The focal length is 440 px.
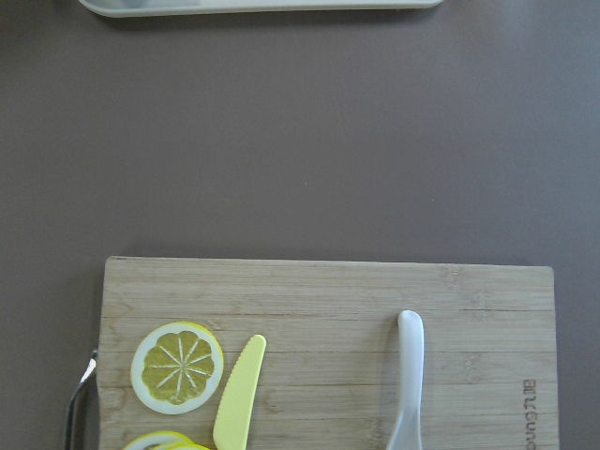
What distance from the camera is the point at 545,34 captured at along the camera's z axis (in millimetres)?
385

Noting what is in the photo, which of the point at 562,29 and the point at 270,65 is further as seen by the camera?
the point at 562,29

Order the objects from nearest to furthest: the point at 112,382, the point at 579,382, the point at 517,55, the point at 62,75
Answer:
the point at 112,382 → the point at 62,75 → the point at 579,382 → the point at 517,55

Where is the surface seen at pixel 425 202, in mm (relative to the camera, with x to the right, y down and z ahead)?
(99, -20, 348)

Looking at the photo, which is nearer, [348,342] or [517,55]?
[348,342]

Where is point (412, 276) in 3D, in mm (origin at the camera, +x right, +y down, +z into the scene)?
(84, 36, 325)

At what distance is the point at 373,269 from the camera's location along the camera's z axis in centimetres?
32.1

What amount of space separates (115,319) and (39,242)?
8.0 cm

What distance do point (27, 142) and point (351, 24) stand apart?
0.265 meters

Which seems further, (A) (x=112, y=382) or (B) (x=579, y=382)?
(B) (x=579, y=382)

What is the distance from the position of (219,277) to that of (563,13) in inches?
15.02

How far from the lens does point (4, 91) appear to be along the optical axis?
0.315 meters

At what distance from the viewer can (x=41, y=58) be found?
32.1 cm

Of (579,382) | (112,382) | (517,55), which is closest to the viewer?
(112,382)

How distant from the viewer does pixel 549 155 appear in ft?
1.210

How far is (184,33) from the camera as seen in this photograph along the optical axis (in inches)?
13.36

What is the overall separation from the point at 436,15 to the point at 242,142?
20.2cm

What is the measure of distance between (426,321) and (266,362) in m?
0.120

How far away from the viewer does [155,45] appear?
335mm

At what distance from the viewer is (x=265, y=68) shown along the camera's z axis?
34.5cm

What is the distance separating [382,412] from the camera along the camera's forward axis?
309 mm

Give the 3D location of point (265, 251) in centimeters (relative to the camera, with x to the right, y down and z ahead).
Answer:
(-2.6, 1.8, 32.5)

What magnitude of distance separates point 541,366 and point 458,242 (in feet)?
0.364
